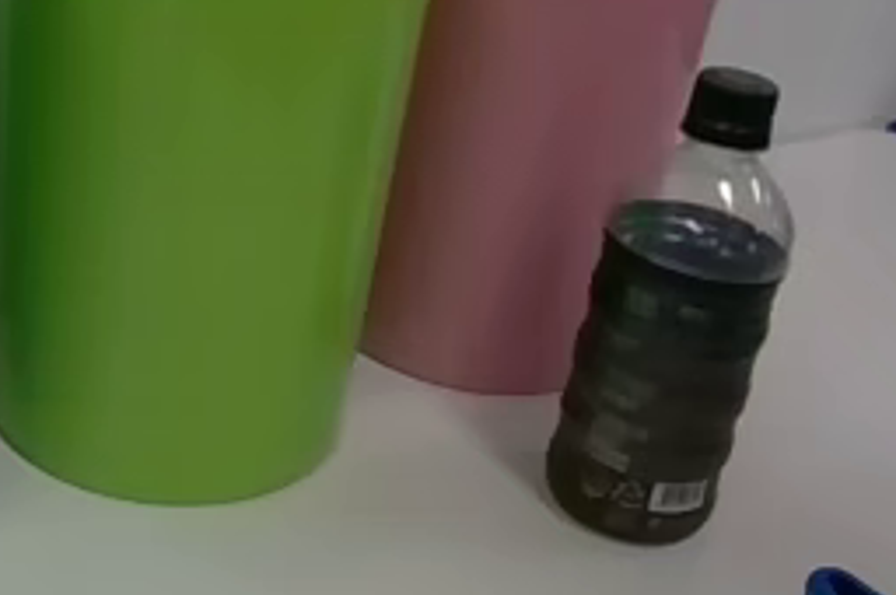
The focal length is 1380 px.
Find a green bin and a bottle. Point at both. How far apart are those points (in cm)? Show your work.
Green bin: pixel (197, 113), depth ≈ 43.8 cm
Bottle: pixel (680, 302), depth ≈ 46.9 cm
Gap in the image plane ≈ 17.4 cm
Depth gap = 46.9 − 43.8 = 3.1 cm
Total distance = √(gap in the image plane² + depth gap²) = √(17.4² + 3.1²) = 17.7 cm
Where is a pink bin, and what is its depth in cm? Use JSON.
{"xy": [565, 36], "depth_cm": 53.9}
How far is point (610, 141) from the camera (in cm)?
56.9
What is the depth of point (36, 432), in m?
0.499
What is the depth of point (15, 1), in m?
0.465
